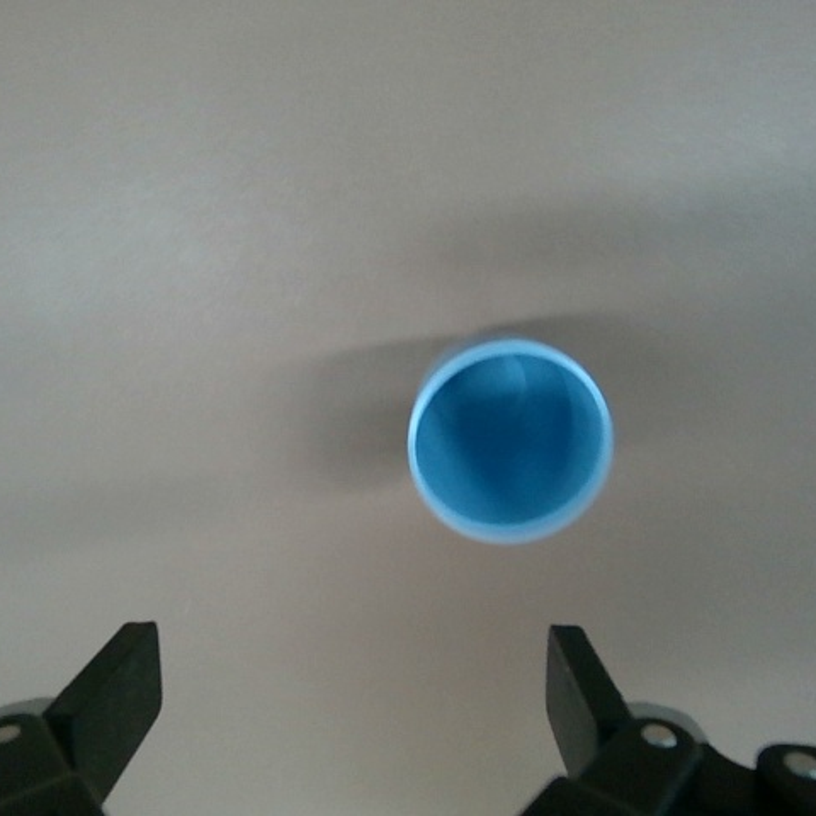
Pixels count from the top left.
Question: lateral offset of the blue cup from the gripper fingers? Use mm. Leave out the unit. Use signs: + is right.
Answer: 72

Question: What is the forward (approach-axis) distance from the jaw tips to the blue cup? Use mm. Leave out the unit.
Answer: 189

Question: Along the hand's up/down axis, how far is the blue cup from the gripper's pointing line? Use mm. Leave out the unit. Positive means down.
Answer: -41

